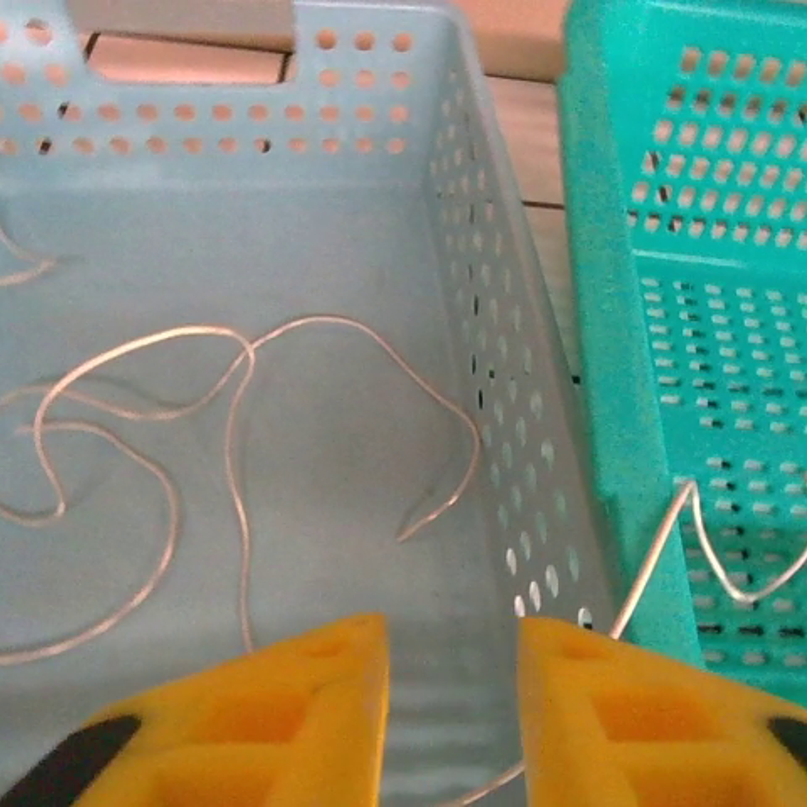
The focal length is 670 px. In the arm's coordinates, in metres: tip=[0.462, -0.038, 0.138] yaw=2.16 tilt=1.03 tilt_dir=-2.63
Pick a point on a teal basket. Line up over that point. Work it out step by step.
Teal basket: at (774, 158)
Spot straight below the gripper: (391, 740)
Error right in the picture ≈ 0.146 m
Error up in the picture ≈ 0.214 m
Picture right, in the arm's axes = (cos(yaw), sin(yaw)) = (cos(2.16), sin(2.16)) = (-0.556, 0.831)
Picture up, in the arm's axes = (-sin(yaw), cos(yaw)) = (-0.831, -0.556)
Move = error right × picture right + error up × picture up = 0.146 × (-0.556, 0.831) + 0.214 × (-0.831, -0.556) = (-0.259, 0.002) m
Target = tip + move = (0.462, -0.038) + (-0.259, 0.002) = (0.203, -0.036) m
Distance to move = √((-0.259)² + 0.002²) = 0.259 m
Lined up to begin with (within 0.02 m)? 0.259 ≥ 0.02, so no
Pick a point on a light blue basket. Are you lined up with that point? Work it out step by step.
Light blue basket: at (348, 189)
Spot straight below the gripper: (391, 740)
Error right in the picture ≈ -0.031 m
Error up in the picture ≈ 0.229 m
Picture right, in the arm's axes = (cos(yaw), sin(yaw)) = (cos(2.16), sin(2.16)) = (-0.556, 0.831)
Picture up, in the arm's axes = (-sin(yaw), cos(yaw)) = (-0.831, -0.556)
Move = error right × picture right + error up × picture up = -0.031 × (-0.556, 0.831) + 0.229 × (-0.831, -0.556) = (-0.173, -0.153) m
Target = tip + move = (0.462, -0.038) + (-0.173, -0.153) = (0.289, -0.191) m
Distance to move = √((-0.173)² + (-0.153)²) = 0.231 m
Lined up (within 0.02 m)? 0.231 ≥ 0.02, so no
